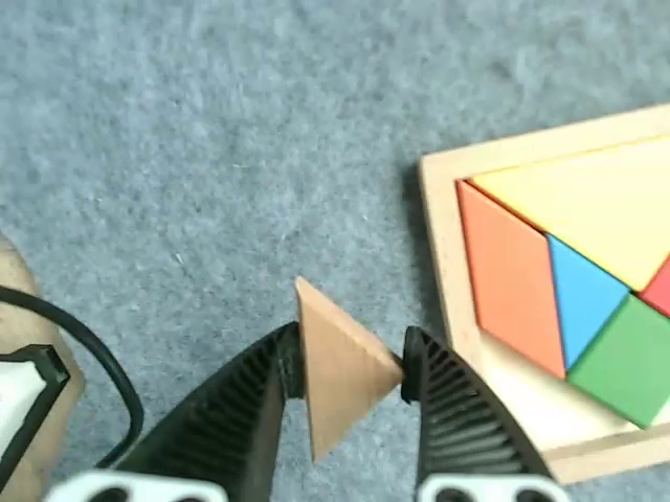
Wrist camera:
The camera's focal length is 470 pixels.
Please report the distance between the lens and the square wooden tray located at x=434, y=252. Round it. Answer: 6 inches
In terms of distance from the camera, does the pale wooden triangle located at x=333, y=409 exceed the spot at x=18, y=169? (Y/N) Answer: N
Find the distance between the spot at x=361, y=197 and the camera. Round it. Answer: 6 inches
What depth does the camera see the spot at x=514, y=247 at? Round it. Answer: 6 inches
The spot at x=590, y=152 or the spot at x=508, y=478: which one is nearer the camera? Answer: the spot at x=508, y=478
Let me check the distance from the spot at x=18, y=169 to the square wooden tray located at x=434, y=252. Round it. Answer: 5 inches
